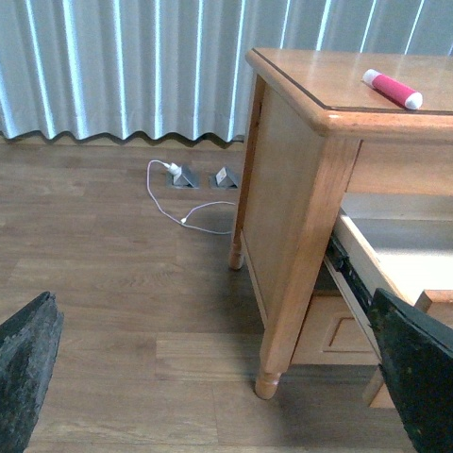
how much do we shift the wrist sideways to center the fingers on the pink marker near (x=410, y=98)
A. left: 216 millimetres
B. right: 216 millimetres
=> B
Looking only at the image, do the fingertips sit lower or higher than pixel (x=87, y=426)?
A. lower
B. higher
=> B
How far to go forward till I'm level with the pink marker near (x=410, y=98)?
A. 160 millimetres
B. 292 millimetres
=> B
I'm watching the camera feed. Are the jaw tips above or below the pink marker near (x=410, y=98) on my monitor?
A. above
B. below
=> B
